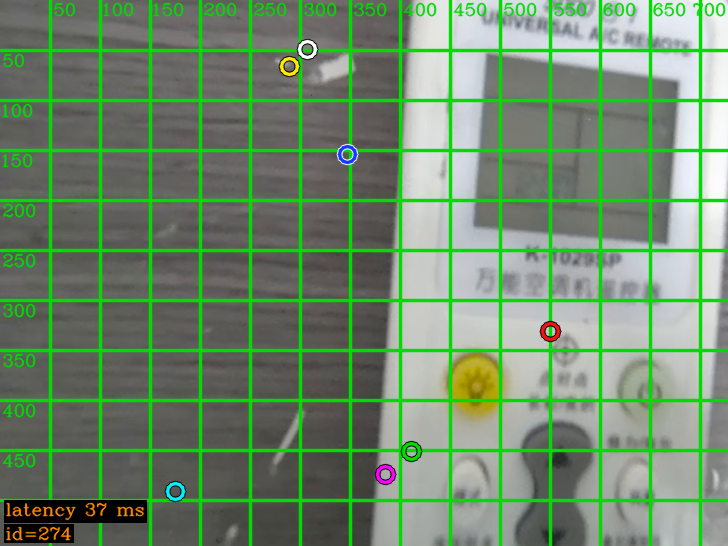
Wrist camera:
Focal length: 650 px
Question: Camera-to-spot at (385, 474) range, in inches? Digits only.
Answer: 3.7

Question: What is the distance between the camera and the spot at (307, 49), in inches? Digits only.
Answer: 4.3

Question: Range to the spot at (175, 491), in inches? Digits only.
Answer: 4.5

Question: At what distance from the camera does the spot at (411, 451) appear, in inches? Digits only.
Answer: 3.6

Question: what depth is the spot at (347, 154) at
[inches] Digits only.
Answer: 4.3

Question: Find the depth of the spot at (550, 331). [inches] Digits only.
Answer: 3.6

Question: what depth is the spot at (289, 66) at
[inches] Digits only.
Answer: 4.3

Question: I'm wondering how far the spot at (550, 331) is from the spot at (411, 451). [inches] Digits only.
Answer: 1.0

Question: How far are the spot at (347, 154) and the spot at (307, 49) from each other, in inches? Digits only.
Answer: 0.7

